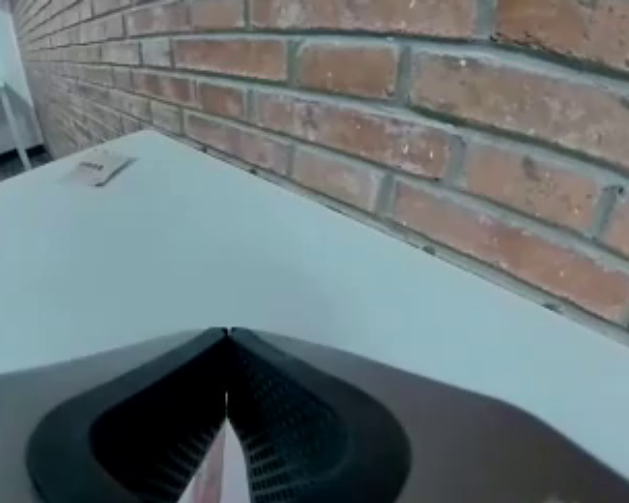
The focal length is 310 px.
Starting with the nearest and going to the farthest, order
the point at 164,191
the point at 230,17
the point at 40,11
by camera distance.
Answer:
the point at 230,17, the point at 164,191, the point at 40,11

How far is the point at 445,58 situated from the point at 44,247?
422mm

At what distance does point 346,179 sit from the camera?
327 millimetres

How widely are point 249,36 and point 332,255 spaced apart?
0.259 meters

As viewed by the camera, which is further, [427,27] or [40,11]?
[40,11]

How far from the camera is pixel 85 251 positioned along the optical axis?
265 mm

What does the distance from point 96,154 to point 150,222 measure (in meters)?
0.232

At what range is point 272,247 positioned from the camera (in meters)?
0.305

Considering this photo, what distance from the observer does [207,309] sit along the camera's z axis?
0.791 ft

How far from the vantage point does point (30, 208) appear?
30.0cm

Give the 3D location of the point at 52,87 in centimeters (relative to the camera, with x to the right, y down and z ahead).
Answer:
(-122.2, -74.4, 99.2)

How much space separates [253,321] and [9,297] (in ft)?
0.756

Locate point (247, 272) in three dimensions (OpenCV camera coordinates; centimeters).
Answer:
(-5.9, 1.9, 27.6)

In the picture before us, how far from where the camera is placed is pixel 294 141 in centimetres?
34.2

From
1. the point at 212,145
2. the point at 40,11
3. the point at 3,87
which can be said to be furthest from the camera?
the point at 3,87

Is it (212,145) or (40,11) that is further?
(40,11)

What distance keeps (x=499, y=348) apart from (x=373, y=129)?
21.0 centimetres

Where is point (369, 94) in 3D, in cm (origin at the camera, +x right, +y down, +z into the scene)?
(5.5, -13.8, 26.1)

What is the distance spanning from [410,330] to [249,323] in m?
0.123

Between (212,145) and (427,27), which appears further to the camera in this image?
(212,145)

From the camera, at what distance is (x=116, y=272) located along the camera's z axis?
0.253 meters

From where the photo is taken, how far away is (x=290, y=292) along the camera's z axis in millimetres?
266

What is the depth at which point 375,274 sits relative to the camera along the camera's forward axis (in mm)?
290
